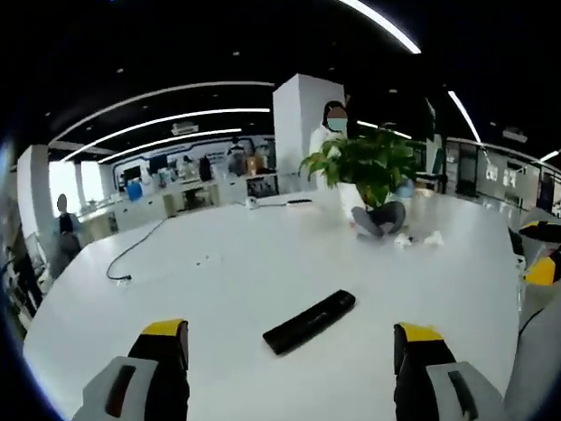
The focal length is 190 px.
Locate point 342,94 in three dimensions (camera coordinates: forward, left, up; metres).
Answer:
(2.718, -1.018, 2.025)

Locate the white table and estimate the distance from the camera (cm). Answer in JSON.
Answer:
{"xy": [229, 285], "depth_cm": 33.2}

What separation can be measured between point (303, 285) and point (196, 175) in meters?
3.286

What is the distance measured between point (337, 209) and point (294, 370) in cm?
65.3

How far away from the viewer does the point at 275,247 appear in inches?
18.57

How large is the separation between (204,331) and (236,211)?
63.7 centimetres

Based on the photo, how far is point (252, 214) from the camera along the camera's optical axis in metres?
0.767

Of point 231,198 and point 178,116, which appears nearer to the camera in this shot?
point 231,198

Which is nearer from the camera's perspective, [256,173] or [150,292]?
[150,292]

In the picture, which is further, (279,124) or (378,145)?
(279,124)

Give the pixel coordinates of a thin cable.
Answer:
(116, 259)

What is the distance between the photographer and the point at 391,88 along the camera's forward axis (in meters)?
2.508

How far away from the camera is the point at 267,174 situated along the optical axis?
9.203ft

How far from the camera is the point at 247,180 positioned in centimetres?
266.5

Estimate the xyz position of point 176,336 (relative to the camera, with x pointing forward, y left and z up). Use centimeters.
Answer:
(7.3, 5.6, -6.3)

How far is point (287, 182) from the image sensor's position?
3027 millimetres

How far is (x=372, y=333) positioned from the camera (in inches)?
7.60

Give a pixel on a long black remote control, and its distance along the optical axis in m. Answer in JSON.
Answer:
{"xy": [309, 322], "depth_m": 0.222}

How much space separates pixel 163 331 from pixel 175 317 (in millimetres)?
233

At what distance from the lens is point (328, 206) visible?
79.1cm
